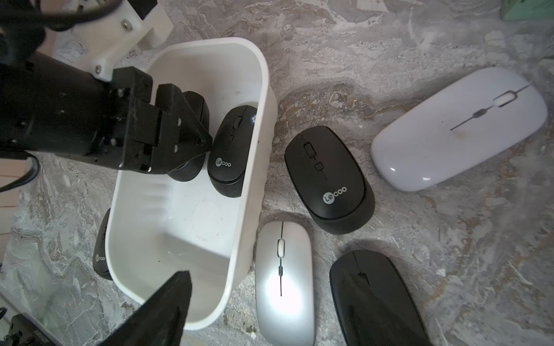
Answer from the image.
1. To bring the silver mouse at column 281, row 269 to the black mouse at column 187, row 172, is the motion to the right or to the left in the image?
left
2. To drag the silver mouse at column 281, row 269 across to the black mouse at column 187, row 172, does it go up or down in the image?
up
